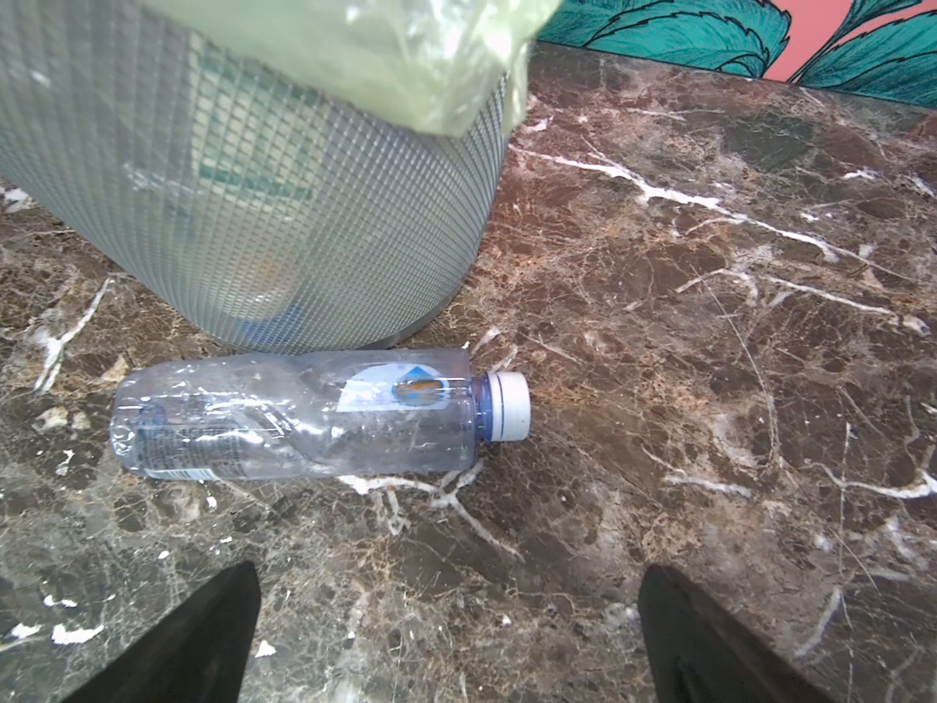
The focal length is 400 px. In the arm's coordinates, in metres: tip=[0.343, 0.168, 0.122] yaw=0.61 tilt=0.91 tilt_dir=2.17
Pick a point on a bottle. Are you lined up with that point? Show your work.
Bottle: at (324, 413)
Where the gripper would land if it went straight down: (435, 576)
Offset right in the image: about -0.049 m
Offset up in the image: about 0.060 m
Image right, in the arm's axes = (cos(yaw), sin(yaw)) = (cos(0.61), sin(0.61)) = (0.820, 0.573)
Image up, in the arm's axes = (-sin(yaw), cos(yaw)) = (-0.573, 0.820)
Move = offset right * image right + offset up * image up = -0.049 * (0.820, 0.573) + 0.060 * (-0.573, 0.820) = (-0.075, 0.021) m
Target = tip + move = (0.343, 0.168) + (-0.075, 0.021) = (0.268, 0.189) m
Distance to move = sqrt((-0.075)^2 + 0.021^2) = 0.078 m
Lined up (within 0.02 m)? 0.078 >= 0.02, so no
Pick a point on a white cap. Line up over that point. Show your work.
White cap: at (507, 382)
Where the gripper would land if it went straight down: (435, 576)
Offset right in the image: about 0.032 m
Offset up in the image: about 0.078 m
Image right, in the arm's axes = (cos(yaw), sin(yaw)) = (cos(0.61), sin(0.61)) = (0.820, 0.573)
Image up, in the arm's axes = (-sin(yaw), cos(yaw)) = (-0.573, 0.820)
Move = offset right * image right + offset up * image up = 0.032 * (0.820, 0.573) + 0.078 * (-0.573, 0.820) = (-0.018, 0.082) m
Target = tip + move = (0.343, 0.168) + (-0.018, 0.082) = (0.325, 0.250) m
Distance to move = sqrt((-0.018)^2 + 0.082^2) = 0.084 m
Lined up to begin with (within 0.02 m)? 0.084 >= 0.02, so no
